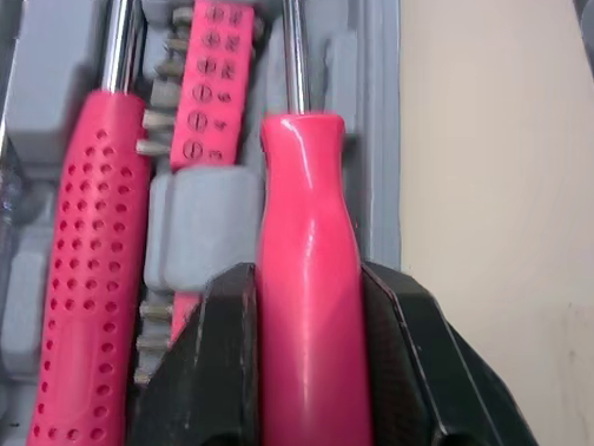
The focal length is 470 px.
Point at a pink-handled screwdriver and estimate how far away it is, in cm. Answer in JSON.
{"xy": [81, 316], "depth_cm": 10.0}
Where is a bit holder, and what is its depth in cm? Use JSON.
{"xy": [208, 93], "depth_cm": 11.0}
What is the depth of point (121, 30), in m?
0.115
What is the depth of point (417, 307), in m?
0.071
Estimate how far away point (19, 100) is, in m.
0.111
